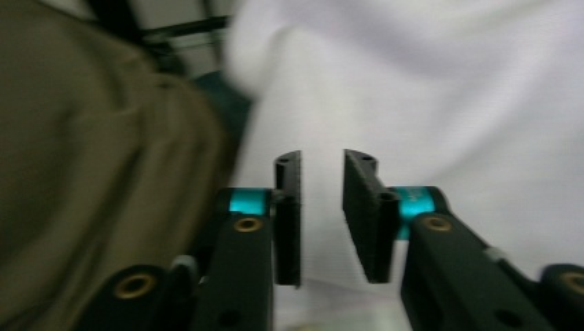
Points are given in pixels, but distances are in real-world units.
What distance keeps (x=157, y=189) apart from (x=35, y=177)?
0.073 metres

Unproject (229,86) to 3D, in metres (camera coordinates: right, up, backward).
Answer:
(-0.073, 0.095, -0.353)

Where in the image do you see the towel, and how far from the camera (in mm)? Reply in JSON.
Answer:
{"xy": [440, 97], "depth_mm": 188}

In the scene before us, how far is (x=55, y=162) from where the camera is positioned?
19.8 centimetres

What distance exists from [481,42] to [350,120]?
11.2 centimetres

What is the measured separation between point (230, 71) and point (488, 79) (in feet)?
0.627

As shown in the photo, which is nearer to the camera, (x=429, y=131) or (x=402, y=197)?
(x=402, y=197)

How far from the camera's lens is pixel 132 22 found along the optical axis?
1.208 ft

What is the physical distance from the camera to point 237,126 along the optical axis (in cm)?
32.7

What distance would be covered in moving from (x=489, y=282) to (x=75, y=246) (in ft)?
0.729

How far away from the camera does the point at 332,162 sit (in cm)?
17.5

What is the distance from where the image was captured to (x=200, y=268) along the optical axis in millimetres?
67

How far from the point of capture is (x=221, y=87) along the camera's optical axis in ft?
1.154

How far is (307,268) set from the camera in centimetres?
14.8

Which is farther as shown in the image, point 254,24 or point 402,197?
point 254,24

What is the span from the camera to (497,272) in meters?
0.055

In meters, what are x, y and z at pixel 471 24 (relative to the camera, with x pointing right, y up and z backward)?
(0.130, 0.102, -0.213)

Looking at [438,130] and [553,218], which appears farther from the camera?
[438,130]
